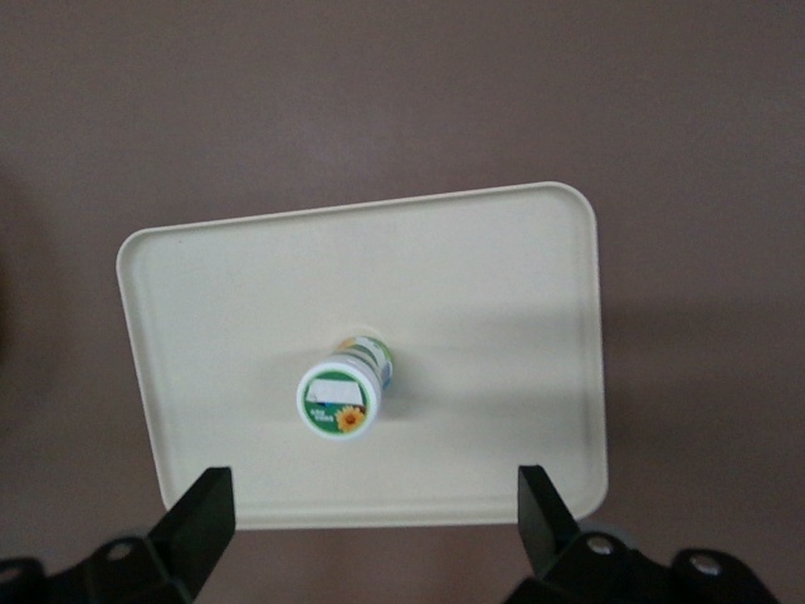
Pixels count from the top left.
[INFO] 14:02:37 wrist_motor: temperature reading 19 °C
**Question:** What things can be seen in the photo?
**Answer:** A small white container with a green label, an off-white tray, a brown surface and two black gripper fingers.

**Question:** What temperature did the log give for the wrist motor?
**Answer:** 19 °C

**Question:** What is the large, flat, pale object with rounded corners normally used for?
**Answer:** Holding or carrying things

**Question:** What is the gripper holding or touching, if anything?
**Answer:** It isn't holding anything

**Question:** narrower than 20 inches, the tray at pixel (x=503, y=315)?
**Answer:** yes

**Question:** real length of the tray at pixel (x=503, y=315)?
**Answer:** 15.2 inches

